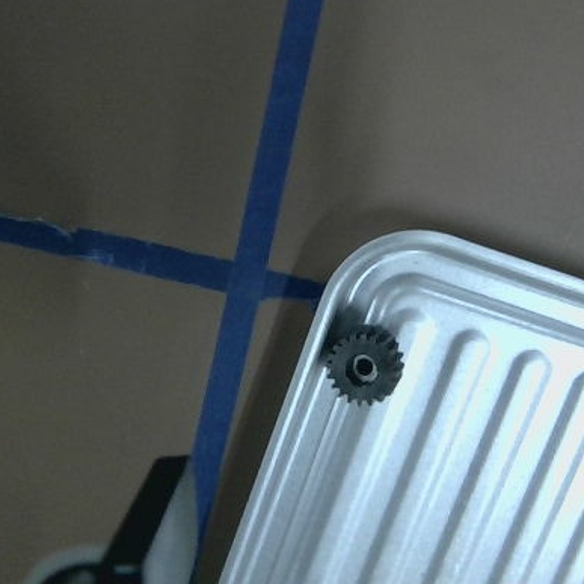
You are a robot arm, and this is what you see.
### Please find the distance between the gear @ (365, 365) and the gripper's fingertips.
49 mm

